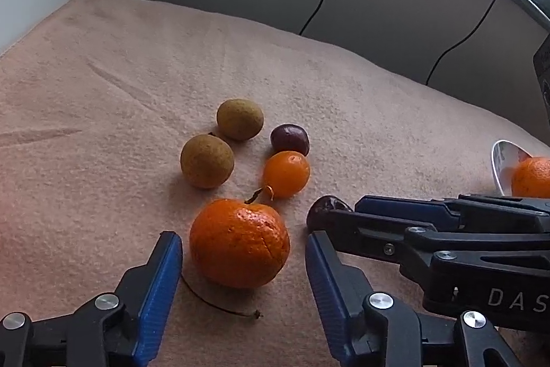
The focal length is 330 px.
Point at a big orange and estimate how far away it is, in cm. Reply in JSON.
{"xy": [237, 242], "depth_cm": 11.4}
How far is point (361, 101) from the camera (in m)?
0.26
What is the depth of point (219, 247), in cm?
11.5
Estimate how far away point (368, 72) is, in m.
0.31
